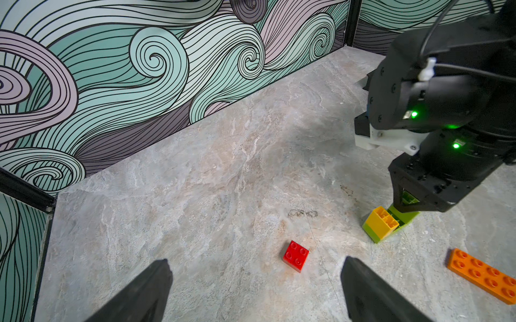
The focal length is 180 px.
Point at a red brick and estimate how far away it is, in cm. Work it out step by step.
Pixel: (296, 255)
Opposite edges: (286, 251), (305, 261)
Span in the image = sqrt((305 - 286)^2 + (261 - 251)^2) = 21 px
Actual span ≈ 3.3 cm
Depth = focal length * actual span / span in the image = 180 * 3.3 / 21 = 28.3 cm
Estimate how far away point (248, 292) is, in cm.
28.6
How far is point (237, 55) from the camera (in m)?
0.599
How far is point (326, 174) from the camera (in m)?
0.394
